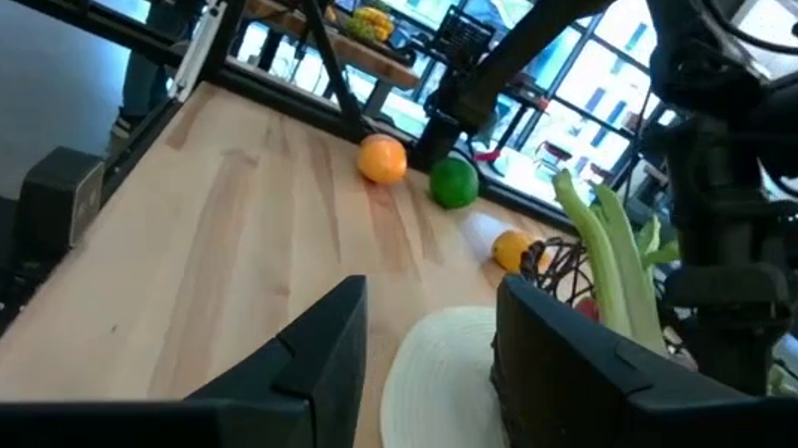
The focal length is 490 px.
Question: Let's figure out how wide the lime seen at (x=453, y=178) is. (Unit: cm) Roughly is fine. Number only.
Answer: 7

Question: The celery stalk seen at (x=610, y=296) or the lime seen at (x=453, y=178): which one is farther away from the camera?
Answer: lime

